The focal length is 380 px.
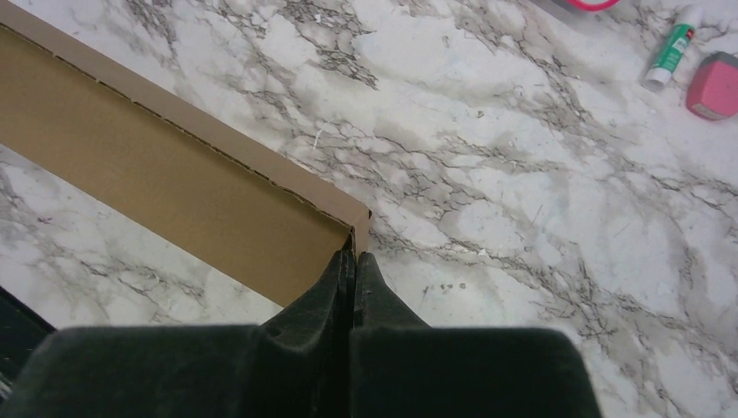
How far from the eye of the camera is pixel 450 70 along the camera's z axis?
0.367 metres

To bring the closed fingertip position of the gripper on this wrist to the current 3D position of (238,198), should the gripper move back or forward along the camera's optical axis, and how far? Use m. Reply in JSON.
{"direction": "forward", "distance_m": 0.029}

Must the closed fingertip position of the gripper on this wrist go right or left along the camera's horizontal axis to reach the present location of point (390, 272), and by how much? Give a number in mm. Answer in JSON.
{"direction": "right", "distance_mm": 23}

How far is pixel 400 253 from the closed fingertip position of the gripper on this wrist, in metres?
0.217

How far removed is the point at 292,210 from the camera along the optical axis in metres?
0.177

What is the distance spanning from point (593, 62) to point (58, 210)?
0.545m

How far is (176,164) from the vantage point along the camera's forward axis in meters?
0.178

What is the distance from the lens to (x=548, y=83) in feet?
1.201

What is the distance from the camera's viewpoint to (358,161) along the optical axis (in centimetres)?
36.6

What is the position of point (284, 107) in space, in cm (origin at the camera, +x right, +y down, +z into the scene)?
(-8.5, -10.1, 36.7)

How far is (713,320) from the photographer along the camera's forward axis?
0.358m

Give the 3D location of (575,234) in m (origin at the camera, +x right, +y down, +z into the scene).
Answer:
(0.197, 0.022, 0.362)

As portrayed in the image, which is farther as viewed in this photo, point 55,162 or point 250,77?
point 250,77

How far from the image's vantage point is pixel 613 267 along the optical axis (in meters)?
0.361

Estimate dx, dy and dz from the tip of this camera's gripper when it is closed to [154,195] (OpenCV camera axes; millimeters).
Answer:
(-100, -27, 33)

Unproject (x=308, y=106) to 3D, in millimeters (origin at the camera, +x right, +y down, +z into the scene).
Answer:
(-61, -102, 367)

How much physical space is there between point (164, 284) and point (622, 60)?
1.634 ft

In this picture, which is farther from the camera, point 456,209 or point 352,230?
point 456,209

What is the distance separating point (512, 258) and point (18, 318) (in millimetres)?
483

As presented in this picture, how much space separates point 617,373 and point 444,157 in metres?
0.265

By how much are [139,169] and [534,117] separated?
0.335 meters

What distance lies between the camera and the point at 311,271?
179 mm

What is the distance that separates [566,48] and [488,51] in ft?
0.253

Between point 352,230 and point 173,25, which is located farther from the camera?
point 173,25

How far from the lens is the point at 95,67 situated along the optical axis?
0.617ft
